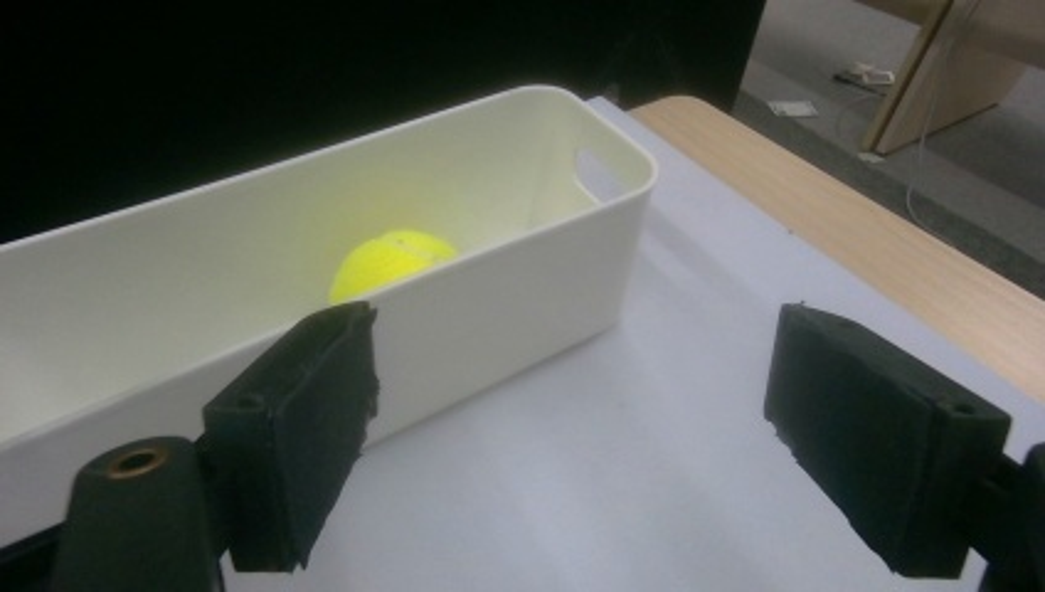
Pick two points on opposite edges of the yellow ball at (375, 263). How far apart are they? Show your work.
True size ~ 5.1 cm
Endpoints: (334, 280), (440, 238)
Size in pixels = sqrt((440 - 334)**2 + (280 - 238)**2) = 114 px
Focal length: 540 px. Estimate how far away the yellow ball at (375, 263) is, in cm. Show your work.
Distance = focal length * true size / size in pixels = 540 * 5.1 / 114 = 24.2 cm
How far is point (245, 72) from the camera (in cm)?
103.6
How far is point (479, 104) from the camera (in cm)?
25.9
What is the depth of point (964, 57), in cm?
134.3
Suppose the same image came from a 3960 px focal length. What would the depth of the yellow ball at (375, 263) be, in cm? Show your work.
Distance = focal length * true size / size in pixels = 3960 * 5.1 / 114 = 177.2 cm
